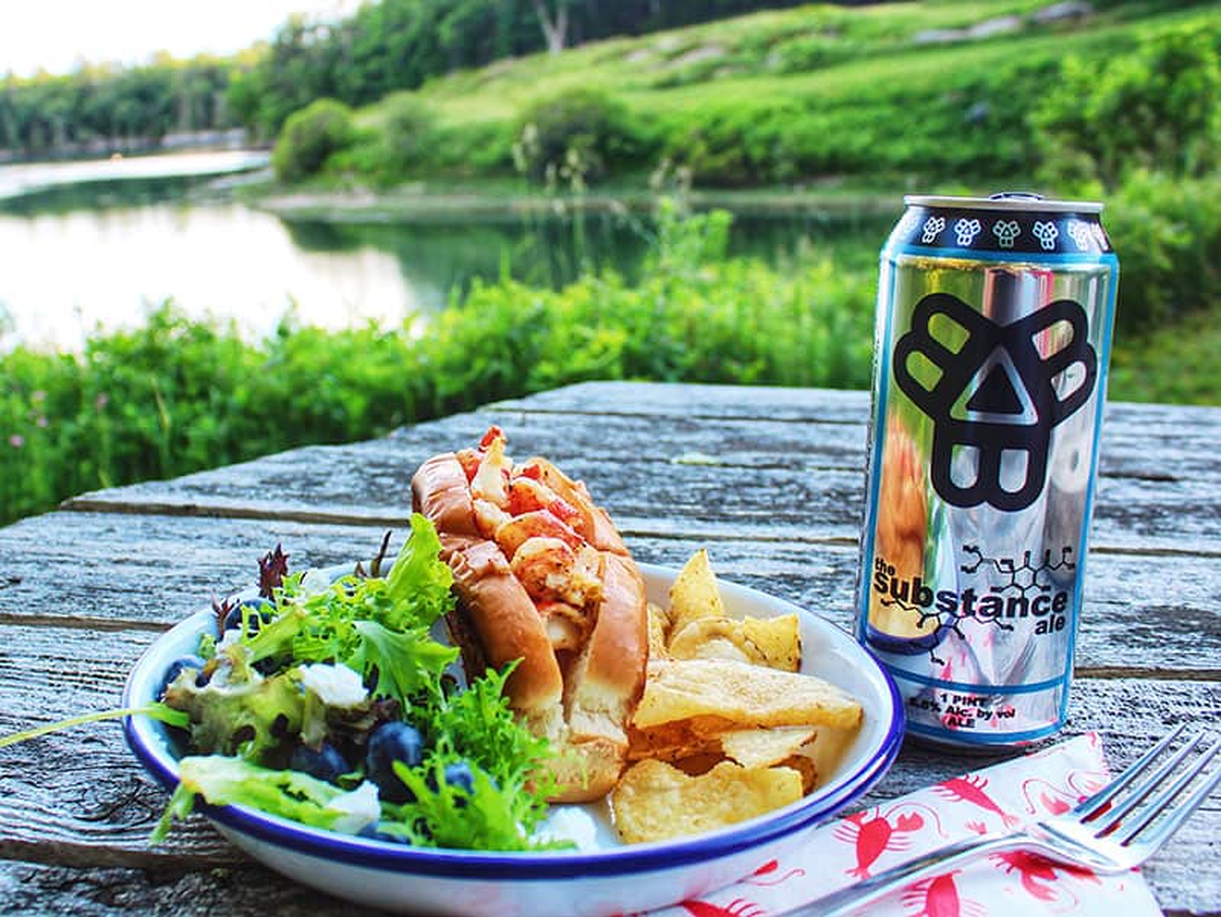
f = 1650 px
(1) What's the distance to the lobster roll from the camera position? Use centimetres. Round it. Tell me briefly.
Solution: 45 centimeters.
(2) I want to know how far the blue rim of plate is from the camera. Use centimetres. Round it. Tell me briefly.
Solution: Approximately 37 centimeters.
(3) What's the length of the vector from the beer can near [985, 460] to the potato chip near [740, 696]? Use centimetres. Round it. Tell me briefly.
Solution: The distance is about 9 centimeters.
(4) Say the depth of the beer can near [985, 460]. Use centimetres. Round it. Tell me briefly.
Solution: It's about 46 centimeters away.
